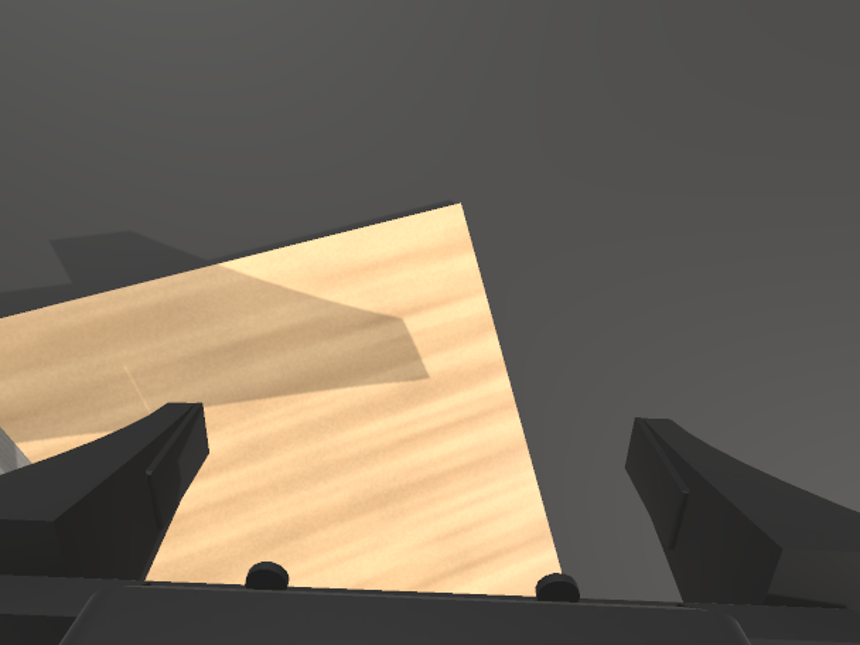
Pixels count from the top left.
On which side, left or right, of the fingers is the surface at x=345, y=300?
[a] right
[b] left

b

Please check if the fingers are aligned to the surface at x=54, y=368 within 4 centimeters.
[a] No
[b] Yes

a

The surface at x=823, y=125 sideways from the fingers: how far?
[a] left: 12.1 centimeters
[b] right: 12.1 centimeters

b

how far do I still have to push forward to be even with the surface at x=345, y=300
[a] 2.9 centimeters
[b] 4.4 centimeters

a

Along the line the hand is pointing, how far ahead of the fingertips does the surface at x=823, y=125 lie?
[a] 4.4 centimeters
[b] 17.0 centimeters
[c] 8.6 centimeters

c

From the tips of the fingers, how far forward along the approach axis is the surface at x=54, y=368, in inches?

0.3 inches

